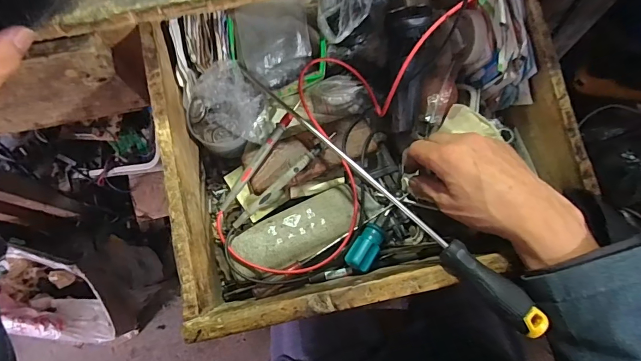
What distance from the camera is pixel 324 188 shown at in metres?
0.45

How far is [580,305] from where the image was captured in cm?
30.9

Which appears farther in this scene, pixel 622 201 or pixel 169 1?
pixel 622 201

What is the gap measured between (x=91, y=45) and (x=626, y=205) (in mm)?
726

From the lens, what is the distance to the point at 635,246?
0.31m

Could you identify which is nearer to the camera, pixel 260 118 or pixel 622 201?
pixel 260 118

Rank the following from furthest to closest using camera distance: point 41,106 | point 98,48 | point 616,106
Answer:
point 616,106, point 41,106, point 98,48

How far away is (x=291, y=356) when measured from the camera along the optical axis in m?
0.54

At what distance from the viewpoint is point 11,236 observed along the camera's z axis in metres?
1.03

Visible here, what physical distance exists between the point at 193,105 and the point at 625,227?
0.43 m

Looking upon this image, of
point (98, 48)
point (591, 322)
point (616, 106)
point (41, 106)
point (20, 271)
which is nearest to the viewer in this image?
point (591, 322)

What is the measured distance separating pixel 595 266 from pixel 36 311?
3.411 ft

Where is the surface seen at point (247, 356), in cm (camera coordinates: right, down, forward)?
(-18.0, 43.5, 99.5)

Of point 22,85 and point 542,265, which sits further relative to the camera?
point 22,85

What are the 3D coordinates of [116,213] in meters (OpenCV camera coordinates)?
(-0.483, 0.078, 0.949)

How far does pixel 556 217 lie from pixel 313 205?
228 mm

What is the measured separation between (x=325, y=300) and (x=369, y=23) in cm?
30.4

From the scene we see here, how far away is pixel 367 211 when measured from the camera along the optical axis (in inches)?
18.11

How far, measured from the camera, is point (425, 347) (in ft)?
1.75

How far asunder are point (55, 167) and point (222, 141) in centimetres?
60.0

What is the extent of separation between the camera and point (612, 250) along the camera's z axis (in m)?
0.32

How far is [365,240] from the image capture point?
0.42m

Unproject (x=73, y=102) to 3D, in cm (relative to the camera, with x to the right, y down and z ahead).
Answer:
(-28.0, -8.8, 45.5)
